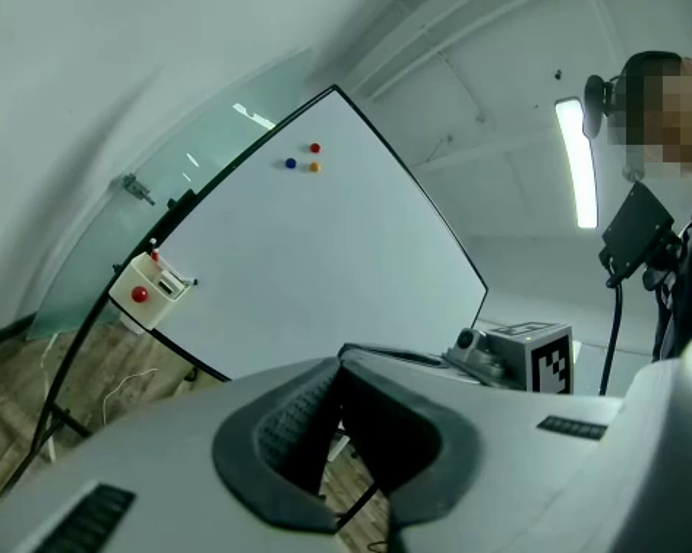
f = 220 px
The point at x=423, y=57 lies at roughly 1.44 m from the camera.
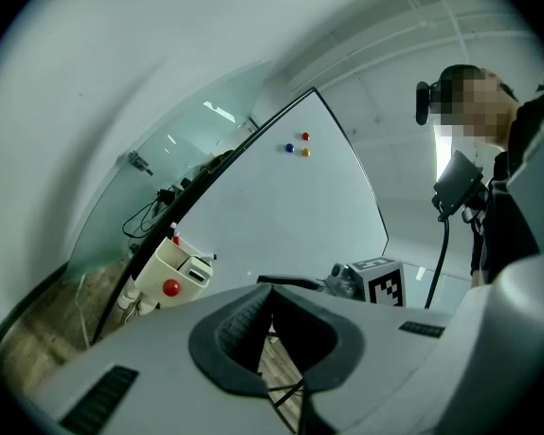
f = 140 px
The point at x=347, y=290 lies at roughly 0.15 m from the camera.
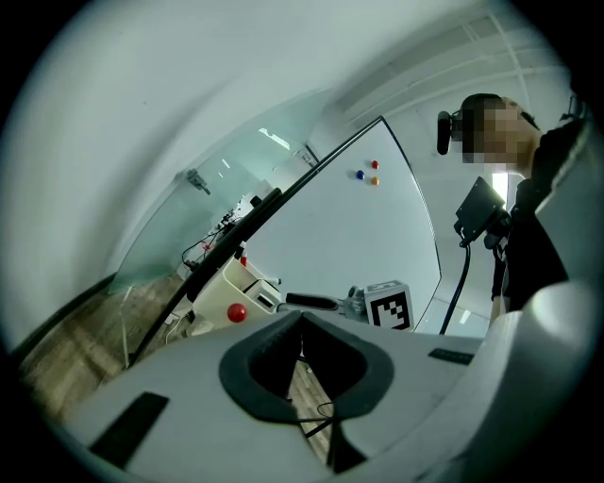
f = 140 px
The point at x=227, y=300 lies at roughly 0.20 m from the camera.
